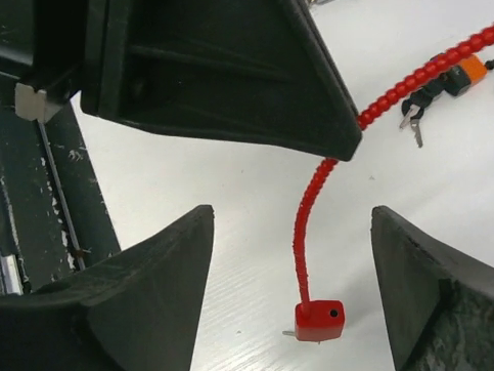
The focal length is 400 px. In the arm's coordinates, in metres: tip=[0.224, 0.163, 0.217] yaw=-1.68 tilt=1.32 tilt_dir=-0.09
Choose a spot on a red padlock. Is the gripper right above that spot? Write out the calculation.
Red padlock: pixel (318, 320)
Spot straight below the gripper: (312, 296)
Gap right in the picture ≈ 0.007 m
Gap up in the picture ≈ -0.025 m
Picture right, in the arm's axes = (cos(yaw), sin(yaw)) = (cos(-1.68), sin(-1.68)) = (-0.109, -0.994)
Picture up, in the arm's axes = (-sin(yaw), cos(yaw)) = (0.994, -0.109)
Move = gap right × picture right + gap up × picture up = 0.007 × (-0.109, -0.994) + (-0.025) × (0.994, -0.109) = (-0.026, -0.004) m
New position = tip + move = (0.224, 0.163) + (-0.026, -0.004) = (0.198, 0.159) m
Length of the move = √((-0.026)² + (-0.004)²) = 0.026 m
Lined up (within 0.02 m)? 0.026 ≥ 0.02, so no
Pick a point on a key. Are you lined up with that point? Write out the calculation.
Key: pixel (414, 122)
Spot straight below the gripper: (312, 296)
Gap right in the picture ≈ 0.105 m
Gap up in the picture ≈ 0.163 m
Picture right, in the arm's axes = (cos(yaw), sin(yaw)) = (cos(-1.68), sin(-1.68)) = (-0.109, -0.994)
Picture up, in the arm's axes = (-sin(yaw), cos(yaw)) = (0.994, -0.109)
Move = gap right × picture right + gap up × picture up = 0.105 × (-0.109, -0.994) + 0.163 × (0.994, -0.109) = (0.151, -0.122) m
New position = tip + move = (0.224, 0.163) + (0.151, -0.122) = (0.375, 0.041) m
Length of the move = √(0.151² + (-0.122)²) = 0.194 m
Lined up (within 0.02 m)? 0.194 ≥ 0.02, so no
